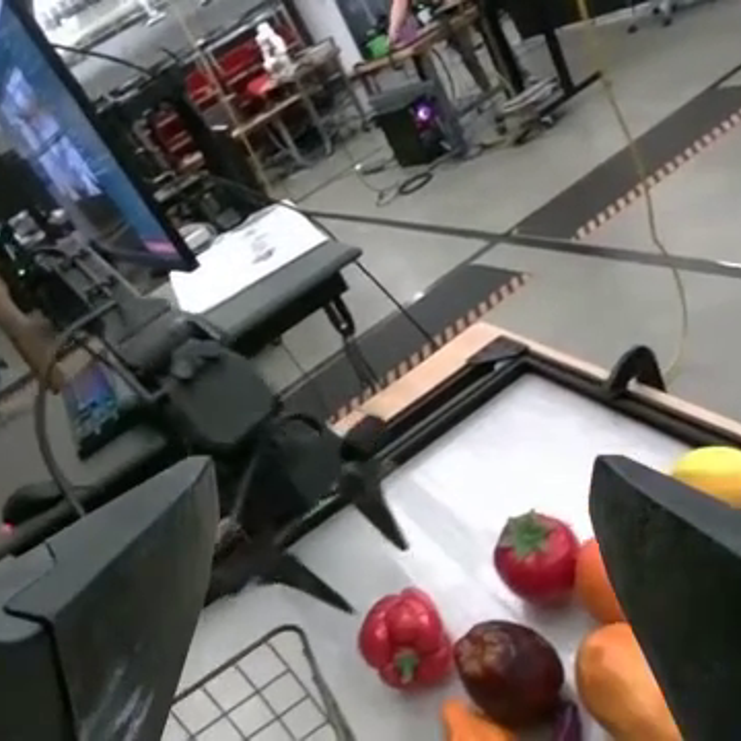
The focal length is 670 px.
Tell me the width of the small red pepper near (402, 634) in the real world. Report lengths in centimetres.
7.1 cm
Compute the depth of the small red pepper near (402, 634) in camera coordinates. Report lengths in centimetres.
52.9 cm
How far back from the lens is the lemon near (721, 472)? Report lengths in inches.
20.6 in
